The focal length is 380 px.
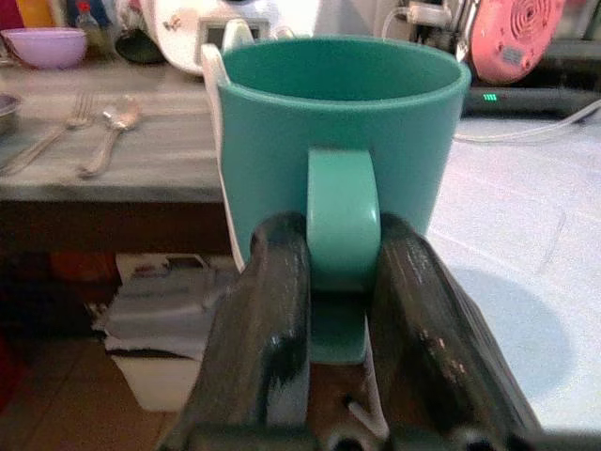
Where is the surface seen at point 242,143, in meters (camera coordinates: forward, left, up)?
(0.099, 0.015, 0.020)

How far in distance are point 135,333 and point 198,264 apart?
0.754ft

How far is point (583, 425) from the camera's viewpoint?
0.159m

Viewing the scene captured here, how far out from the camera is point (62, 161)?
0.388m

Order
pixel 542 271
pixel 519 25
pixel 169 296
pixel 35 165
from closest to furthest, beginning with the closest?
pixel 542 271
pixel 35 165
pixel 519 25
pixel 169 296

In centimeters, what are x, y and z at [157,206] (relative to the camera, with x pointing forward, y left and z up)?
(34.6, 12.9, 1.3)

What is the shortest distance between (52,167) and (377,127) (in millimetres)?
389

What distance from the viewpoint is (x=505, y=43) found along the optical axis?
51.3 cm

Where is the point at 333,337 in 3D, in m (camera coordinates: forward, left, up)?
(0.089, -0.008, -0.027)

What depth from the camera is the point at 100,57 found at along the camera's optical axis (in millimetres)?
872

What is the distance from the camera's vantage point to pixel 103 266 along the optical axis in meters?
0.971

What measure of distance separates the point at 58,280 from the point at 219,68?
1078 millimetres

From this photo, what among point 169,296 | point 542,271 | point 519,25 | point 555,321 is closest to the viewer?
point 555,321

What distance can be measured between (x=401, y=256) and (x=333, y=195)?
0.019m

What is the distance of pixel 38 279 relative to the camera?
3.194 ft

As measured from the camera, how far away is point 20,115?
0.515m

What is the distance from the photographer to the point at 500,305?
0.225 metres

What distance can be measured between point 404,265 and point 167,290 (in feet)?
2.943

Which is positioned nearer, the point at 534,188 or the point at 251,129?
the point at 251,129

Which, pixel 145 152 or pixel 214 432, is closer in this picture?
pixel 214 432

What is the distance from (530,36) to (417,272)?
594 millimetres

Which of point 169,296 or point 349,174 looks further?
point 169,296

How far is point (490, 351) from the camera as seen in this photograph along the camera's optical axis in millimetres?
61
